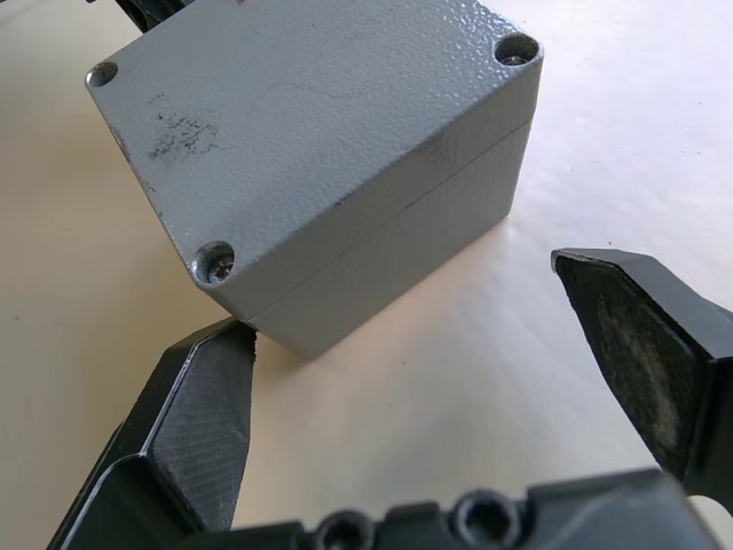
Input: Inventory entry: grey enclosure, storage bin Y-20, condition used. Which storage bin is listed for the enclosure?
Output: The enclosure is listed in storage bin Y-20.
Input: What's the 3D distance the spot at (644,403) to the spot at (692,183)? Round it.
Output: The distance of the spot at (644,403) from the spot at (692,183) is about 4 inches.
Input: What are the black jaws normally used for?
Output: Gripping and holding objects
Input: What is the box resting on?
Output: A plain, pale surface
Input: Compute the depth of the spot at (401,42) in camera coordinates. Round it.
Output: The camera is separated from the spot at (401,42) by 3 inches.
Input: Between the lid seen at (309,127) and the spot at (133,81), how far is it? Round it.
Output: From the spot at (133,81) to the lid seen at (309,127) it is 2 inches.
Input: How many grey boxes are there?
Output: There is one grey box.
